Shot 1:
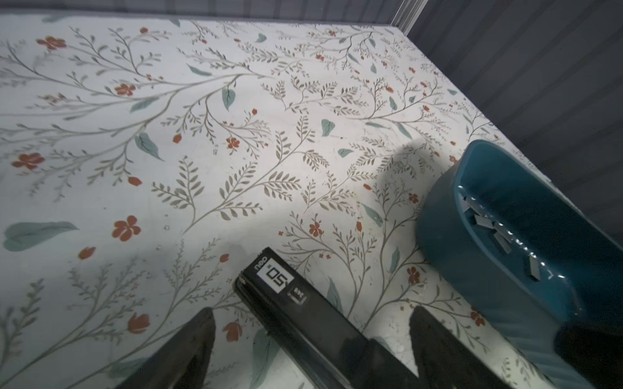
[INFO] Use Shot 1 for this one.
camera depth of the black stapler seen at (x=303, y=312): 0.13 metres.
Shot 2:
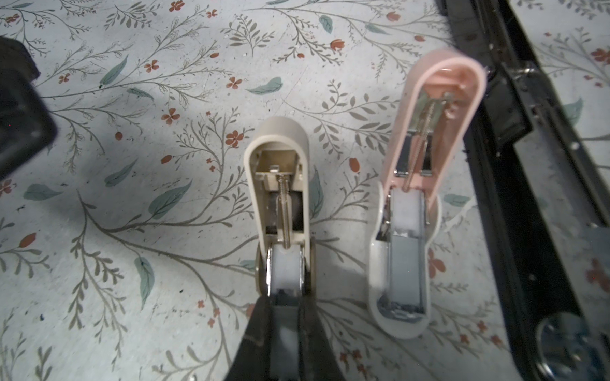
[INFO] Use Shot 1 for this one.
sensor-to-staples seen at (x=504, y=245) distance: 0.26 metres.
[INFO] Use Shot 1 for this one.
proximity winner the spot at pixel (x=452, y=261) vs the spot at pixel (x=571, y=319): The spot at pixel (x=452, y=261).
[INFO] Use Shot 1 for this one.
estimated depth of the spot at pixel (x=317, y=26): 0.39 metres.
